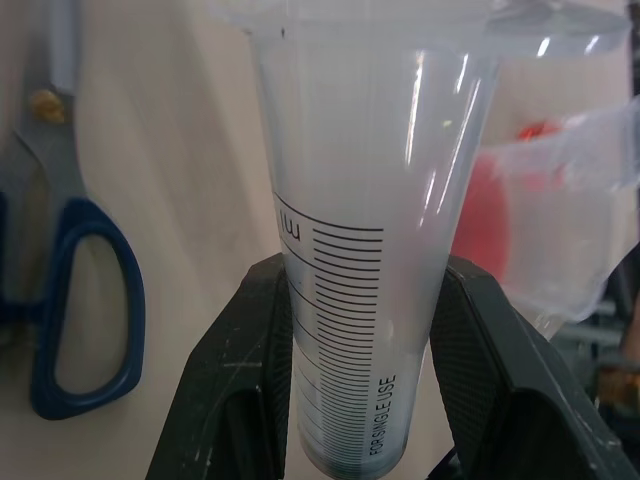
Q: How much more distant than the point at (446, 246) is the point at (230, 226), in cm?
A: ~7.4 centimeters
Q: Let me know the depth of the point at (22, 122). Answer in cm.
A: ~10.1 centimeters
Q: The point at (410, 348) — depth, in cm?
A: ~8.1 centimeters
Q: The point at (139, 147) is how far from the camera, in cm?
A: ~12.4 centimeters
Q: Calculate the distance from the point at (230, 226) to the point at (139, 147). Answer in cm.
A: ~4.0 centimeters
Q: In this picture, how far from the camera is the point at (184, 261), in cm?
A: ~13.3 centimeters
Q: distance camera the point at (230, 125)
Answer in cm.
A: ~14.5 centimeters
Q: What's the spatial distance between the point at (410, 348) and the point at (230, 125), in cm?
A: ~10.5 centimeters
